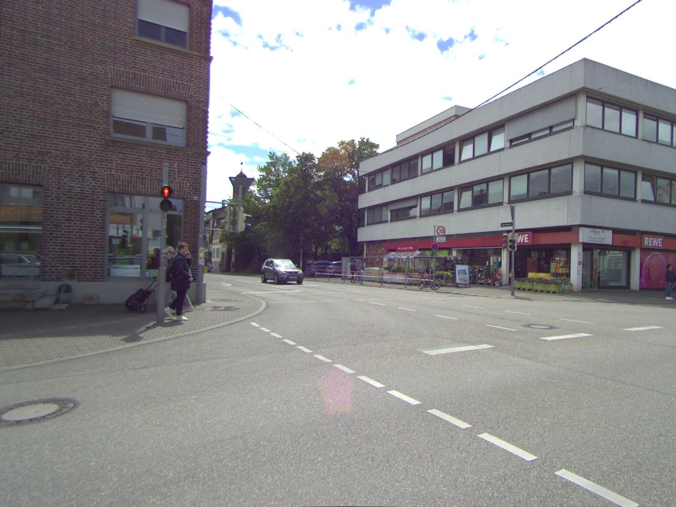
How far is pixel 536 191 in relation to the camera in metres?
29.2

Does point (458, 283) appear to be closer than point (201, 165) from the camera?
No

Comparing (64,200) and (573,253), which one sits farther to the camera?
(573,253)

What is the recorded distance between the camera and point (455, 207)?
32528mm

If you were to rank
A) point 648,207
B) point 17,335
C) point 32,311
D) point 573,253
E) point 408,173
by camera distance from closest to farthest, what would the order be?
1. point 17,335
2. point 32,311
3. point 573,253
4. point 648,207
5. point 408,173

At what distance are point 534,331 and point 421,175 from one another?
94.0ft

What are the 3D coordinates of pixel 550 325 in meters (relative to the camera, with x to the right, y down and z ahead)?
(4.89, 1.59, 9.41)

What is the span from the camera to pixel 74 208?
11.8m

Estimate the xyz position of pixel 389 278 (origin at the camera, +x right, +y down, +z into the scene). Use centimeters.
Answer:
(402, 181, 3170)

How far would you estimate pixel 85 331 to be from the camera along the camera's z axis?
25.7 feet

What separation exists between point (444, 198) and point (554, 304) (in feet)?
83.3

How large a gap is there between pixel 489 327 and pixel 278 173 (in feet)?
157

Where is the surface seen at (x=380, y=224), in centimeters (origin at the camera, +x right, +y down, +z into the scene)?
(442, -287, 4233)

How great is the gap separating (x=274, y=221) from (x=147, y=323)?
3953 cm

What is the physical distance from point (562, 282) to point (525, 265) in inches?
221

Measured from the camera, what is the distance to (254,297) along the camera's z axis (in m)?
14.8

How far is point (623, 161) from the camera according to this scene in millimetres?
24414

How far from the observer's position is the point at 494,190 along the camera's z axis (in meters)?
28.8

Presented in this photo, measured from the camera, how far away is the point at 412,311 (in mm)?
11704

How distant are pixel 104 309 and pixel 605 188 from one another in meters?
28.4

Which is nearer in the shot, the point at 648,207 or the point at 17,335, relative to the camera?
the point at 17,335

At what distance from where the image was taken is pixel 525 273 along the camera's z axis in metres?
24.6

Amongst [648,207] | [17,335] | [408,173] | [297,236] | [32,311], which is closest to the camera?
[17,335]
